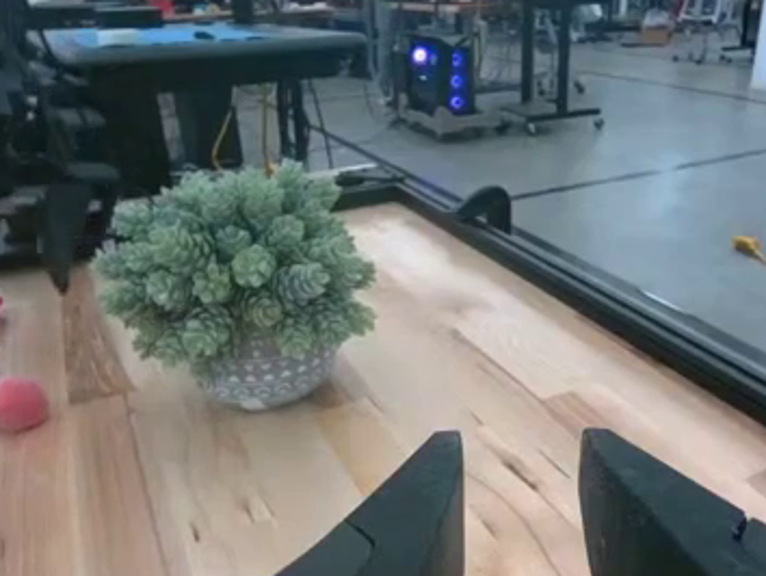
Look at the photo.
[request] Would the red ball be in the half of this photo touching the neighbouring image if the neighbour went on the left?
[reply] yes
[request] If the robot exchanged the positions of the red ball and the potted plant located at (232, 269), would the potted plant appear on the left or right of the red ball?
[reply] left
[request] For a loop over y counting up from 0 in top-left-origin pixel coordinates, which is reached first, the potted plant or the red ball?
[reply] the potted plant
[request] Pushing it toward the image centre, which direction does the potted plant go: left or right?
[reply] right
